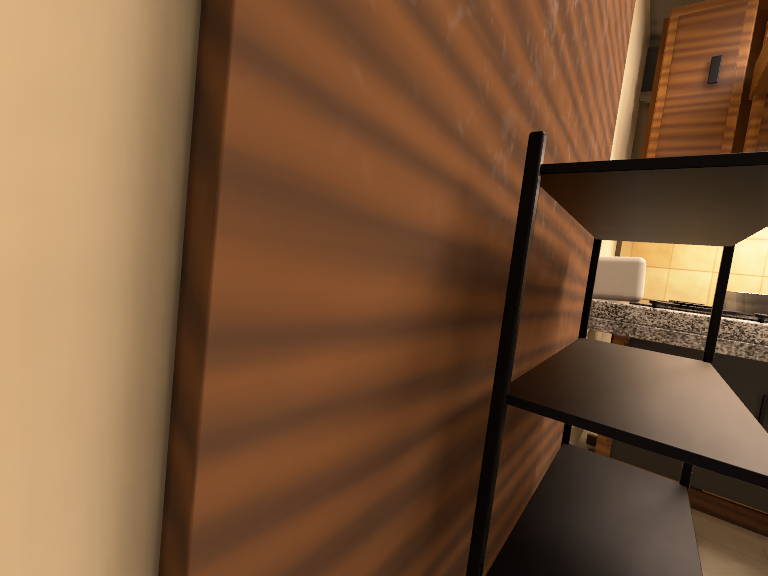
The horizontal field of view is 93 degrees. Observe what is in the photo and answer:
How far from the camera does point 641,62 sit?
7.054 feet

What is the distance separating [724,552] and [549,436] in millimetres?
1002

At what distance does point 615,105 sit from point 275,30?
1.528 metres

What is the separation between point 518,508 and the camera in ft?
3.131

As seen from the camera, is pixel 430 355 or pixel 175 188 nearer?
pixel 175 188

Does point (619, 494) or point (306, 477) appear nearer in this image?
point (306, 477)

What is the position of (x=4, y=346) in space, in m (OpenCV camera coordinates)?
(-0.174, 0.027, 0.168)

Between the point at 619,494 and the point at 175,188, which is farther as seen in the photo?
the point at 619,494

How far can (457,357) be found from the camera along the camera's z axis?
0.498m

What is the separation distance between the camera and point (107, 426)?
20.5 cm

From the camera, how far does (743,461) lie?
340 millimetres

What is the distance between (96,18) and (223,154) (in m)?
0.081

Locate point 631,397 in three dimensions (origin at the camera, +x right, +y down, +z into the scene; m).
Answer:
(0.339, 0.150, 0.500)

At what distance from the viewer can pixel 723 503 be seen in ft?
5.370

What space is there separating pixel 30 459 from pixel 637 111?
309.6 cm

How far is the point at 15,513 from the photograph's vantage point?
0.179 meters

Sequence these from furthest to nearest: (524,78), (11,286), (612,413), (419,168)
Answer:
(524,78) > (612,413) > (419,168) > (11,286)

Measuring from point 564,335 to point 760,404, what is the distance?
1121 millimetres

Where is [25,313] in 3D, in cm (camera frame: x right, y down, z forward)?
(-16.9, 1.2, 17.2)

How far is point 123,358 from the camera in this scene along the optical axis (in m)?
0.207

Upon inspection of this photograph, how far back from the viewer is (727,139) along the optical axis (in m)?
1.768

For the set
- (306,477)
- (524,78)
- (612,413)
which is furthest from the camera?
(524,78)

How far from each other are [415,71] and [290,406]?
306mm
